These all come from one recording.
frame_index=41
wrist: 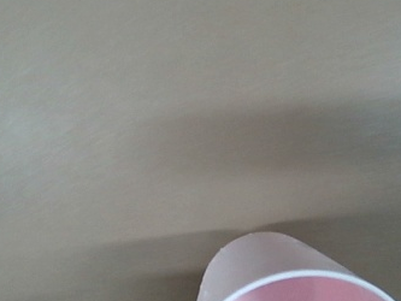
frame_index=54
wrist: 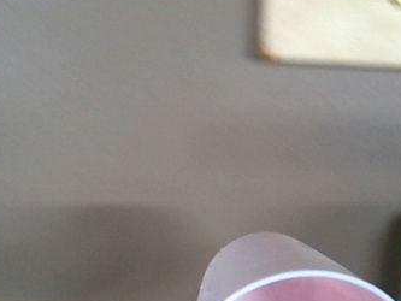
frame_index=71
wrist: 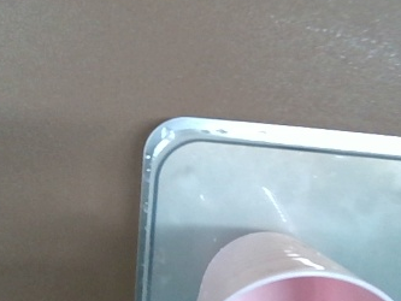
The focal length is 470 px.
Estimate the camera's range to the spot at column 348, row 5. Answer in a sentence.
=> Along the camera's viewing axis, the spot at column 348, row 5 is 23.5cm out.
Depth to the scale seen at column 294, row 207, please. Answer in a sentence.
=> Seen from the camera, the scale seen at column 294, row 207 lies at a depth of 21.0cm.
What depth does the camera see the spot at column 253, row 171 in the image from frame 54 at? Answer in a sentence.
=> The spot at column 253, row 171 in the image from frame 54 sits 30.8cm from the camera.
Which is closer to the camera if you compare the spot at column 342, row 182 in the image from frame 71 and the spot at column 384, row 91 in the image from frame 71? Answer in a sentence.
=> Between the spot at column 342, row 182 in the image from frame 71 and the spot at column 384, row 91 in the image from frame 71, the one that comes first in depth is the spot at column 342, row 182 in the image from frame 71.
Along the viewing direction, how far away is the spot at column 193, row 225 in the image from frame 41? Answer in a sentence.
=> The camera sees the spot at column 193, row 225 in the image from frame 41 at a depth of 22.4cm.
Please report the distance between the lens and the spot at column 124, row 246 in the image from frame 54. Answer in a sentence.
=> The camera is separated from the spot at column 124, row 246 in the image from frame 54 by 30.6cm.
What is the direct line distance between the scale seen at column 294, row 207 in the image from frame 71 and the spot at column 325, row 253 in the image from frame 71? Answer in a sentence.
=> The spot at column 325, row 253 in the image from frame 71 lies at a distance from the scale seen at column 294, row 207 in the image from frame 71 of about 2.8cm.
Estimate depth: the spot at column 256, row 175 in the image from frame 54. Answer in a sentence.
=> The range from the camera to the spot at column 256, row 175 in the image from frame 54 is 30.9cm.
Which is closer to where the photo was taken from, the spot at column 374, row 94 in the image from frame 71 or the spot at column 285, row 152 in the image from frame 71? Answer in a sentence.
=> Between the spot at column 374, row 94 in the image from frame 71 and the spot at column 285, row 152 in the image from frame 71, the one more in the foreground is the spot at column 285, row 152 in the image from frame 71.
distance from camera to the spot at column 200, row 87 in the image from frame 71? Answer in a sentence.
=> The distance between the camera and the spot at column 200, row 87 in the image from frame 71 comes out to 23.8cm.
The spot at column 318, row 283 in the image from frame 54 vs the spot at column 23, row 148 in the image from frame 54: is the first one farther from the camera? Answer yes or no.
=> No
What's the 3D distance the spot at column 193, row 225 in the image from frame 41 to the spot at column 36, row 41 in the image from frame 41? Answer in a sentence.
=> The distance separating the spot at column 193, row 225 in the image from frame 41 and the spot at column 36, row 41 in the image from frame 41 is roughly 11.1cm.
